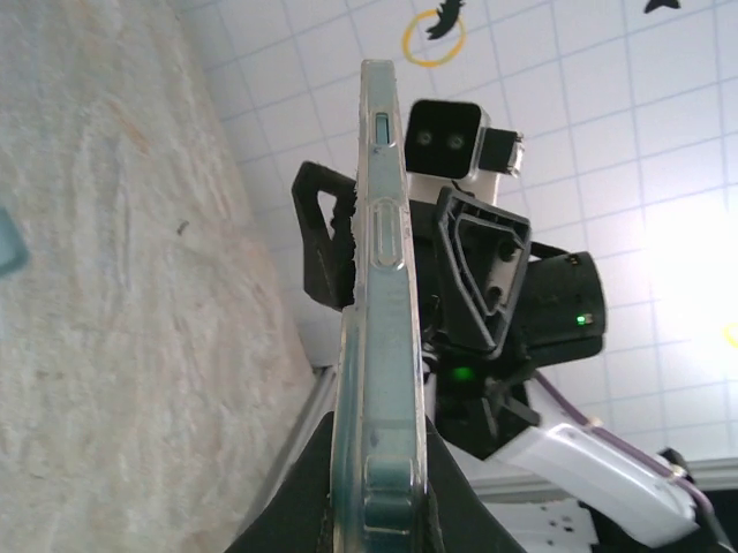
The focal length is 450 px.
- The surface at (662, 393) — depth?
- It's about 0.714 m away.
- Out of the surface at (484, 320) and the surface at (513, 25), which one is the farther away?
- The farther one is the surface at (513, 25).
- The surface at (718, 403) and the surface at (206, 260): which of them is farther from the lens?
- The more distant is the surface at (718, 403).
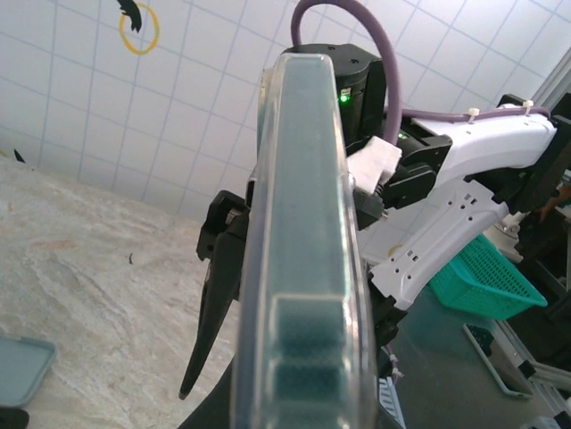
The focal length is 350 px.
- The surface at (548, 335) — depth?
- It's about 2.557 m away.
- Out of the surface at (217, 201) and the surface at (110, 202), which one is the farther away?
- The farther one is the surface at (110, 202).
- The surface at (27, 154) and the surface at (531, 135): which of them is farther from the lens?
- The more distant is the surface at (27, 154).
